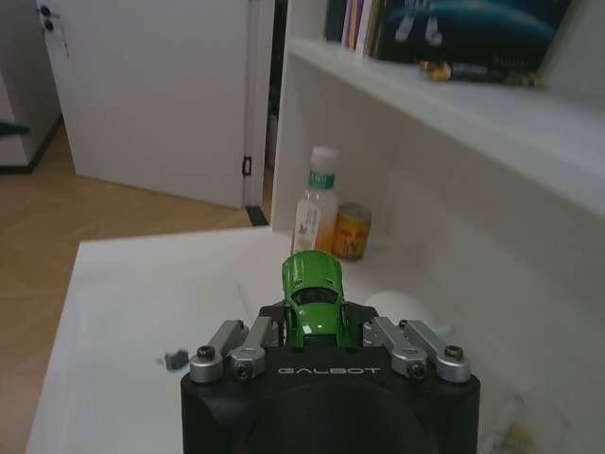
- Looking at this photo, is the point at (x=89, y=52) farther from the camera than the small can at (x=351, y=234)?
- yes
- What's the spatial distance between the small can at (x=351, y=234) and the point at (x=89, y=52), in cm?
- Approximately 167.3 cm.
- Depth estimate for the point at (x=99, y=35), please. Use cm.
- Roughly 160.3 cm.
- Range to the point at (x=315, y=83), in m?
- Roughly 0.565 m from the viewpoint.
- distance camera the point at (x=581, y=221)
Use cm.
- About 39.2 cm from the camera.
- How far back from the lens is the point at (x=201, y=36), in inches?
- Depth: 62.9 in.
